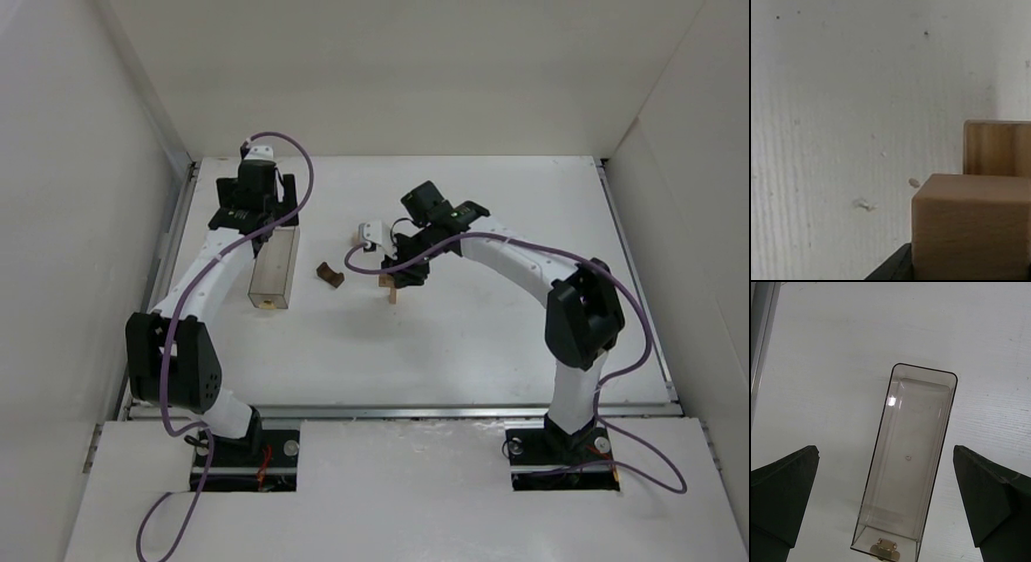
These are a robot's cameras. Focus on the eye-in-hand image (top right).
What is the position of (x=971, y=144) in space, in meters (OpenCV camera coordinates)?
(0.025, 0.001, 0.157)

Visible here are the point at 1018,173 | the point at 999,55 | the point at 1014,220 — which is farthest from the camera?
the point at 999,55

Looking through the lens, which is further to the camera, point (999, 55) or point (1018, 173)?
point (999, 55)

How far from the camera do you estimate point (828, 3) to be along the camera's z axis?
0.244 meters

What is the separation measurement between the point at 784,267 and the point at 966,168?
0.142 m

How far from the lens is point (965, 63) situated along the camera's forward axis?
0.237m

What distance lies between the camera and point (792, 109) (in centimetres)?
25.3

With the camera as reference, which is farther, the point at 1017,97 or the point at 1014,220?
the point at 1017,97

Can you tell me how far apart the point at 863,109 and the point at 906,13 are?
0.161 feet

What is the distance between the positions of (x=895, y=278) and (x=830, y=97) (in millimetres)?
149

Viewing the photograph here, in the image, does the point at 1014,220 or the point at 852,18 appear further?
the point at 852,18

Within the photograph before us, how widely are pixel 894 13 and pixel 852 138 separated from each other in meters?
0.061

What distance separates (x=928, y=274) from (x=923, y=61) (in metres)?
0.132

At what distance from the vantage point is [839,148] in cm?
25.2

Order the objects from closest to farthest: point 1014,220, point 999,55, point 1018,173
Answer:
point 1014,220 → point 1018,173 → point 999,55

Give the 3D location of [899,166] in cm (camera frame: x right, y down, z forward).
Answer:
(0.4, 1.3, 24.8)

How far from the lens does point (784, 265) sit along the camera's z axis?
0.865 ft

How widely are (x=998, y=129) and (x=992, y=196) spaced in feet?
0.104

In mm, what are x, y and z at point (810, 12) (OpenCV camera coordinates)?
(-35, -58, 246)

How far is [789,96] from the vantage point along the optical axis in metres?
0.252

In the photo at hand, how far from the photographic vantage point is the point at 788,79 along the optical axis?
25.2 cm

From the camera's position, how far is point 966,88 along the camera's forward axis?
0.782 ft

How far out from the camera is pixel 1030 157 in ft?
0.502
